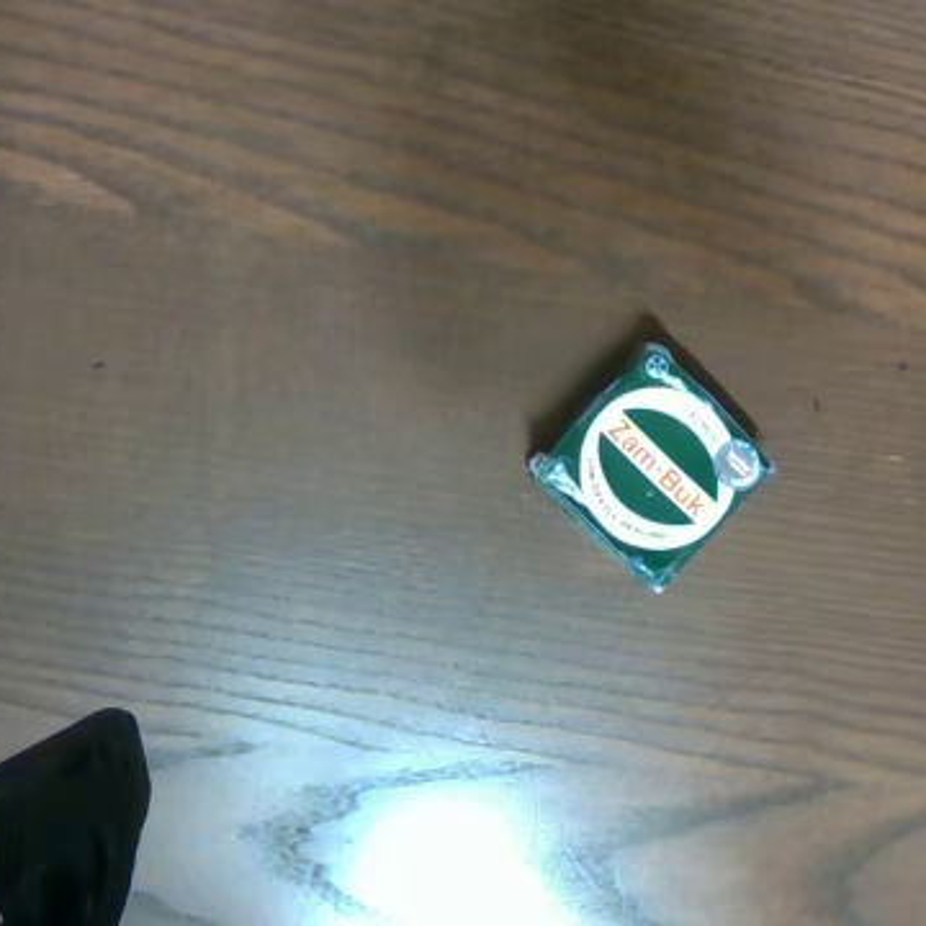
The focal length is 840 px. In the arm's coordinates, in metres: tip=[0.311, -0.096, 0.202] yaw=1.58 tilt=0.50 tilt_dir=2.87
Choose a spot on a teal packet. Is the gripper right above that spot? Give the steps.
Teal packet: pixel (657, 464)
Spot straight below the gripper: (458, 569)
Error right in the picture ≈ 0.066 m
Error up in the picture ≈ 0.038 m
Picture right, in the arm's axes = (cos(yaw), sin(yaw)) = (cos(1.58), sin(1.58)) = (-0.009, 1.000)
Picture up, in the arm's axes = (-sin(yaw), cos(yaw)) = (-1.000, -0.009)
Move = error right × picture right + error up × picture up = 0.066 × (-0.009, 1.000) + 0.038 × (-1.000, -0.009) = (-0.039, 0.066) m
Target = tip + move = (0.311, -0.096) + (-0.039, 0.066) = (0.272, -0.030) m
Length of the move = √((-0.039)² + 0.066²) = 0.077 m
Lined up (within 0.02 m)? 0.077 ≥ 0.02, so no
